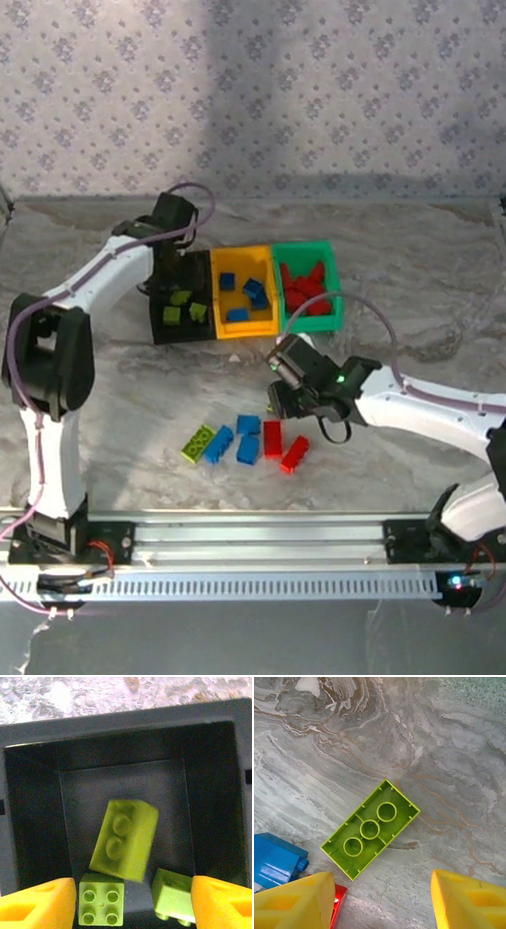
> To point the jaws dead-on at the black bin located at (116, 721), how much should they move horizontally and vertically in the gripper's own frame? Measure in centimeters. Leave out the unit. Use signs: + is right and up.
(-0.8, 6.5)
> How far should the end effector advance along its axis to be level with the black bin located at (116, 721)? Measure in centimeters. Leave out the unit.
3.4
